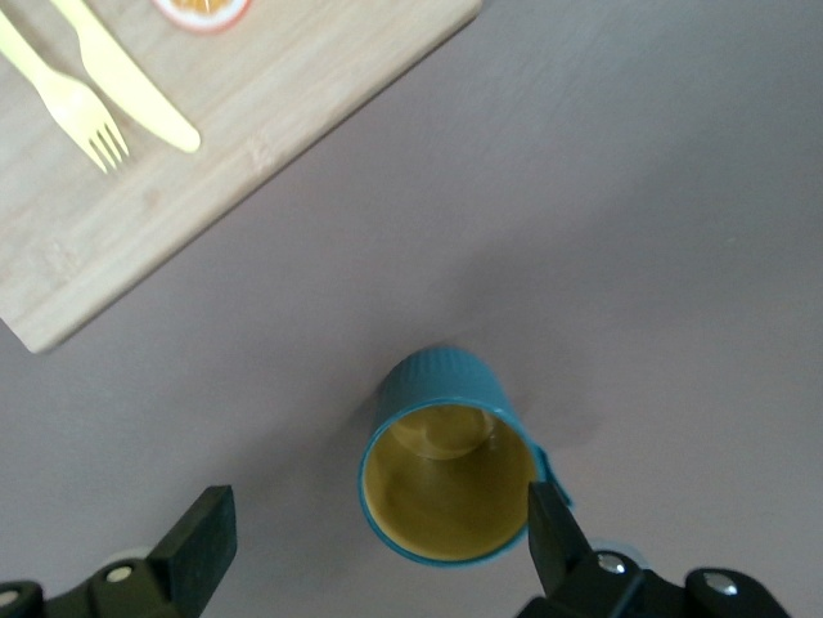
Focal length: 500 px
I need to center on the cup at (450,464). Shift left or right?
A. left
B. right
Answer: B
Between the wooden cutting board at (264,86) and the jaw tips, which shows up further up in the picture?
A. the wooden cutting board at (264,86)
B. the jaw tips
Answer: A
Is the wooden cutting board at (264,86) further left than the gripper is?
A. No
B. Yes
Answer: B
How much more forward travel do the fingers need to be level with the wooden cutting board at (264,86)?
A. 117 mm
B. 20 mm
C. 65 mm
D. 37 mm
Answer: A
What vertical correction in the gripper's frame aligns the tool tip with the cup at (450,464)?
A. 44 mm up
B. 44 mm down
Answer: B
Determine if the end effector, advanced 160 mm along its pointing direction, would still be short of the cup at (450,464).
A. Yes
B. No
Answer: B
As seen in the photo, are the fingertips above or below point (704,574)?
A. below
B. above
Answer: B
